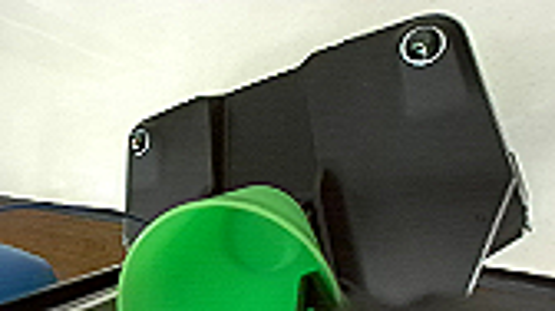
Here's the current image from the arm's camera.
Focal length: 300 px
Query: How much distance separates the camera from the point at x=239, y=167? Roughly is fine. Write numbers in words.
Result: fifty-five centimetres
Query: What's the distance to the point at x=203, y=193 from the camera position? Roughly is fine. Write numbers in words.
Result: fifty-three centimetres
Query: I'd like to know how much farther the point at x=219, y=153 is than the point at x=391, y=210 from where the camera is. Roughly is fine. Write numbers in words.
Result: seventeen centimetres
